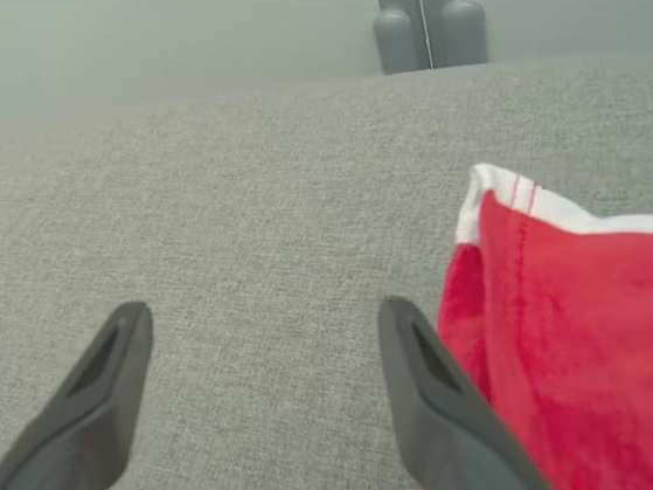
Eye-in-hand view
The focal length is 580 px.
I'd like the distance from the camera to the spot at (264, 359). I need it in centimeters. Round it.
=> The camera is 22 cm from the spot at (264, 359).
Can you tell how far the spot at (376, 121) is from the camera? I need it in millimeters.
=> About 304 mm from the camera.
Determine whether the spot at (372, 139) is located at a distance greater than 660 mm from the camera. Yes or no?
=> No.
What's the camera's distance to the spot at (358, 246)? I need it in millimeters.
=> It's about 243 mm away.
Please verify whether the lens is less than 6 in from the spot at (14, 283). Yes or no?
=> No.
